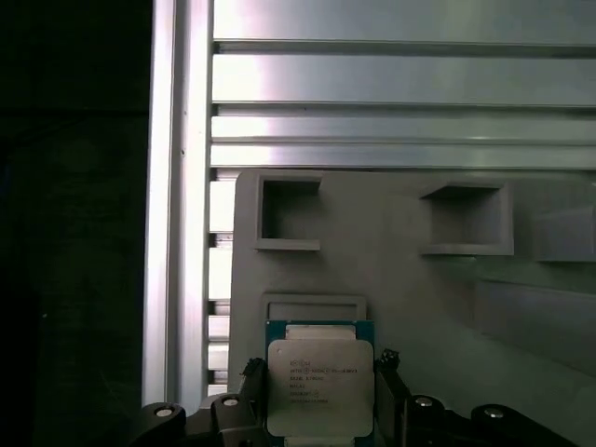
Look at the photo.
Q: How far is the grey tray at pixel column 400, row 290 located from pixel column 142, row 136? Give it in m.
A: 1.04m
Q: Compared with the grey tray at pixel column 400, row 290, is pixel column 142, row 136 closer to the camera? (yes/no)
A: no
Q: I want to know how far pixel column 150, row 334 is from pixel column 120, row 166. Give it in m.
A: 0.98m
